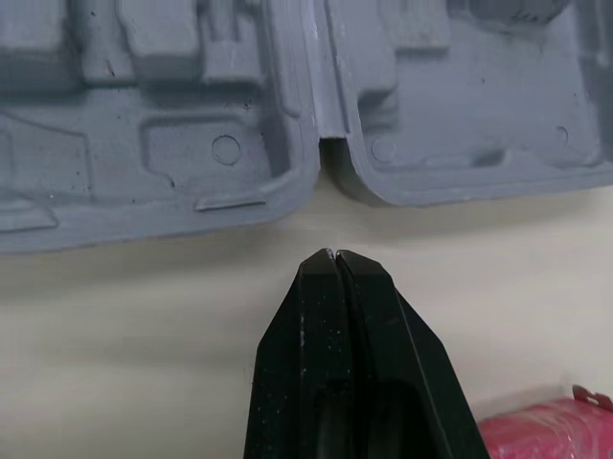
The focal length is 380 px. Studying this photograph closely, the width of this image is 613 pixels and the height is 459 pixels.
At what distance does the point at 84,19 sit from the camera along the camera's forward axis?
9.0cm

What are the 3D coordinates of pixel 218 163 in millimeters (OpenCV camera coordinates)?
(-24, -18, 101)

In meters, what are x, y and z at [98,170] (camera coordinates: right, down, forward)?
(-0.051, -0.015, 0.091)

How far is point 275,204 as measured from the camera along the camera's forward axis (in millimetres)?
87

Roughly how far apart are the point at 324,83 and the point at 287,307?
0.059 metres

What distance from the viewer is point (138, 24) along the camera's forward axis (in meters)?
0.090

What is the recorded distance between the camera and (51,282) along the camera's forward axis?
8.6 cm

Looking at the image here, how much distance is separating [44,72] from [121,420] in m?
0.084

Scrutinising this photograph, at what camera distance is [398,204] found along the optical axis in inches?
3.92

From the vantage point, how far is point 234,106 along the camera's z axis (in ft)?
0.337

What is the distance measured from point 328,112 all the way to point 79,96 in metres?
0.063

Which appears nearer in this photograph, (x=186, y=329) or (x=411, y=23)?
(x=186, y=329)

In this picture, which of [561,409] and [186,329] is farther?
[561,409]

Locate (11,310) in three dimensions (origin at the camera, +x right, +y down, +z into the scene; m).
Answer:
(-0.067, 0.018, 0.083)

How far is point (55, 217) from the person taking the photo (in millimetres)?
74

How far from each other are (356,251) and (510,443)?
7.4 cm

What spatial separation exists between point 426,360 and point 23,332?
3.41 inches

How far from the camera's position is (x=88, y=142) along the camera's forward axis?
9.2 centimetres

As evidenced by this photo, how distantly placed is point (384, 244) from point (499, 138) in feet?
0.203

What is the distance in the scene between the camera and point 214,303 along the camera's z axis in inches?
3.70

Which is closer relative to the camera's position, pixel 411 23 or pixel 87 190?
pixel 87 190
